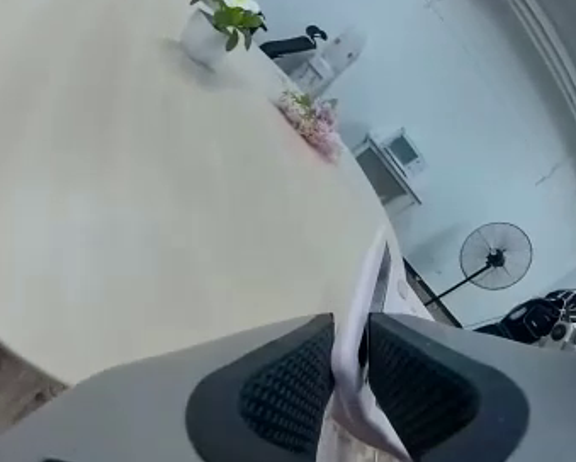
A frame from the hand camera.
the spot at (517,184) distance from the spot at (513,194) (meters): 0.14
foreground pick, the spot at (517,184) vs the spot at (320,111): spot at (320,111)
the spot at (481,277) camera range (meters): 2.48
